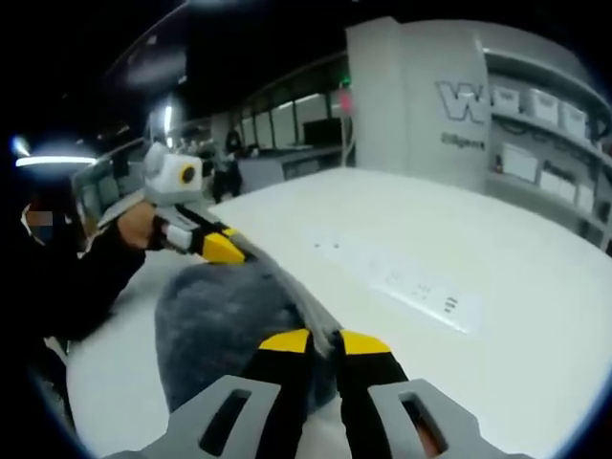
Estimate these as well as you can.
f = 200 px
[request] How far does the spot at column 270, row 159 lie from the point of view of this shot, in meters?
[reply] 2.082m.
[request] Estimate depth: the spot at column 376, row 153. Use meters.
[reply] 2.281m.
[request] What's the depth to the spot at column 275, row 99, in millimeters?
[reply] 3856mm.
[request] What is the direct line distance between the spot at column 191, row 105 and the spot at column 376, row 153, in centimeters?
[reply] 503.4cm.
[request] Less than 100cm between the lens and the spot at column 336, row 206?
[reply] Yes.
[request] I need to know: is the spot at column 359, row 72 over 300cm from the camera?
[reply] No.
